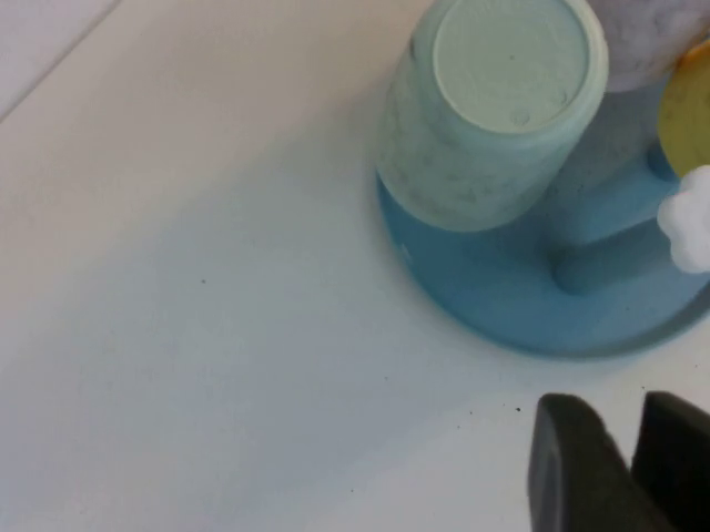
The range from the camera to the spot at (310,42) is 14.0 inches.
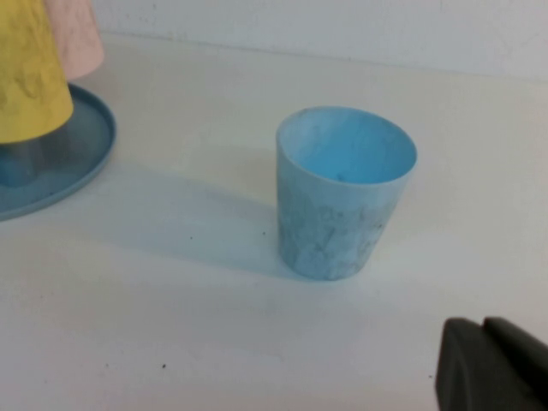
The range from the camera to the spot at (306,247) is 12.4 inches.
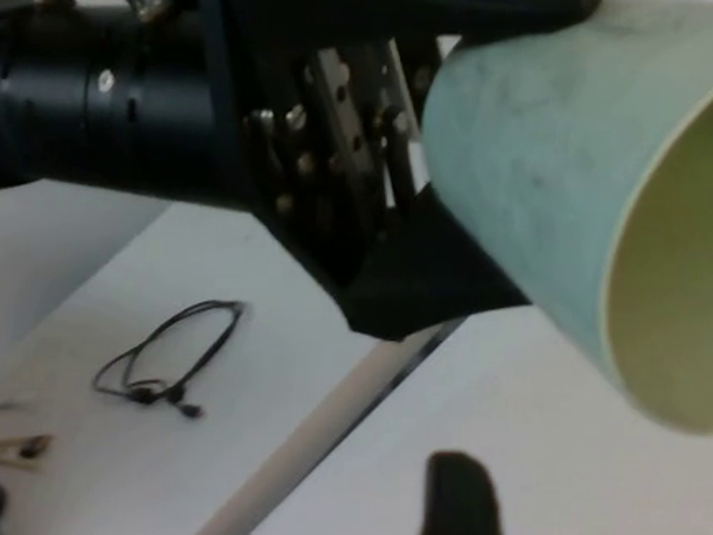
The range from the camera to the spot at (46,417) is 37.0 inches.
